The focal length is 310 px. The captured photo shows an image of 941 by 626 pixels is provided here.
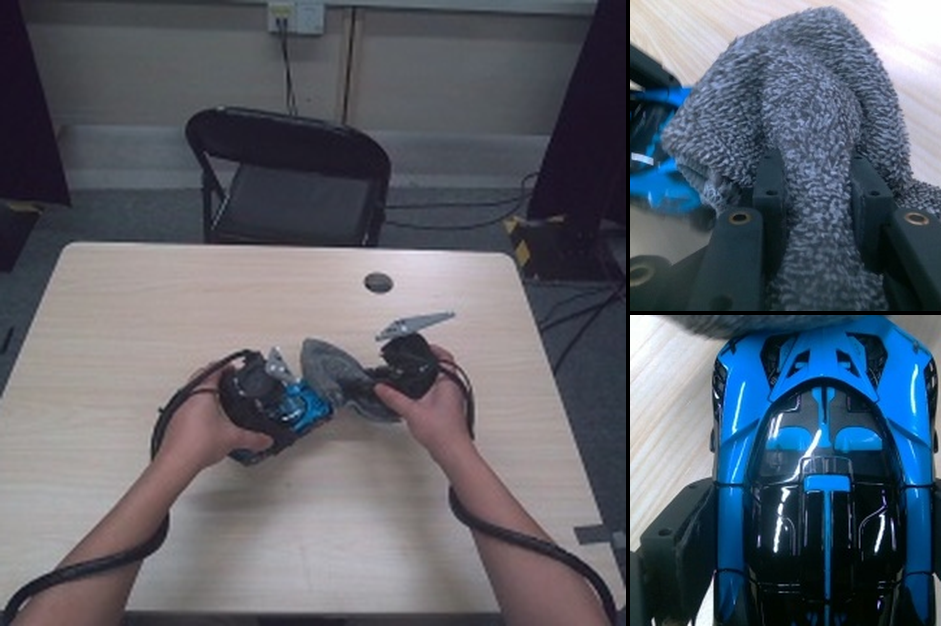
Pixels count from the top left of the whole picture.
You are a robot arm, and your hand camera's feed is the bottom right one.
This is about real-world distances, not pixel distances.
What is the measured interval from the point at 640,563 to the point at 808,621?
0.039 meters

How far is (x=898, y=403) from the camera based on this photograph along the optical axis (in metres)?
0.082

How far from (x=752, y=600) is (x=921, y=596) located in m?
0.042

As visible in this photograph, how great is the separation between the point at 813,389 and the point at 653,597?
6.2 centimetres

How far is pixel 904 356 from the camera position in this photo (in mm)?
85

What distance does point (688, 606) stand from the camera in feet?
0.218

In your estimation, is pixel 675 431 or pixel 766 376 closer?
pixel 766 376

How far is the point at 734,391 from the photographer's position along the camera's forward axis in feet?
0.277

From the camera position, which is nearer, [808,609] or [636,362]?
[808,609]

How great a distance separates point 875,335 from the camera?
8.7cm

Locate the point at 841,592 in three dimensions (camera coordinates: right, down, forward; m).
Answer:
(0.013, 0.028, 0.070)

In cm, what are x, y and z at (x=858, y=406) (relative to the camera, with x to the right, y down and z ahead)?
(1.9, -1.7, 8.3)

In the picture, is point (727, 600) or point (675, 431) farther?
point (675, 431)

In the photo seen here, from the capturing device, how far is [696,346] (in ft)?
0.584

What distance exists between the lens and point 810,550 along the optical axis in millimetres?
72

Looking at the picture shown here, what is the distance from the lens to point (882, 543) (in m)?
0.074

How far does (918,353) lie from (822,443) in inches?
1.46
